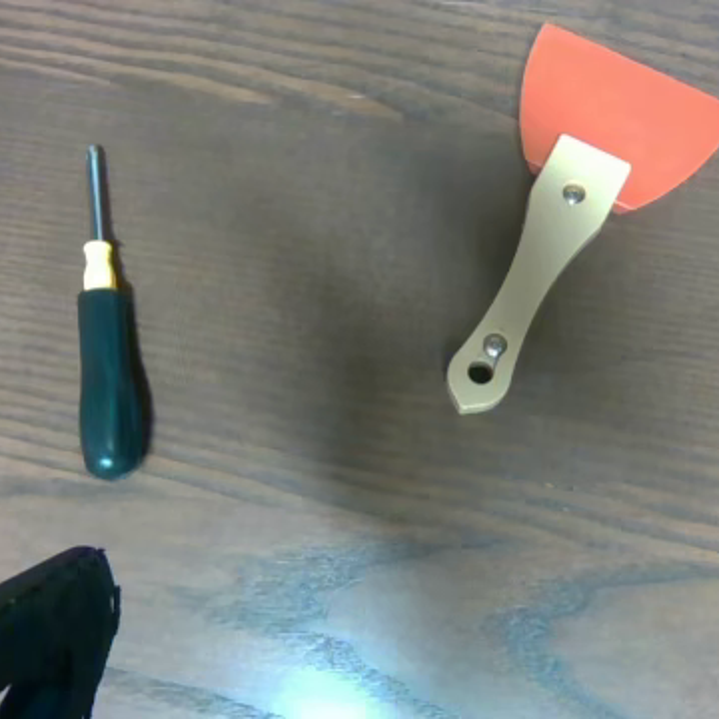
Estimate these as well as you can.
From the camera's own point of view, is the scraper toward its right or left?
right
The scraper should sit in the middle of the final image. Adding canvas is not allowed, only trimming: which side, right or left?
left
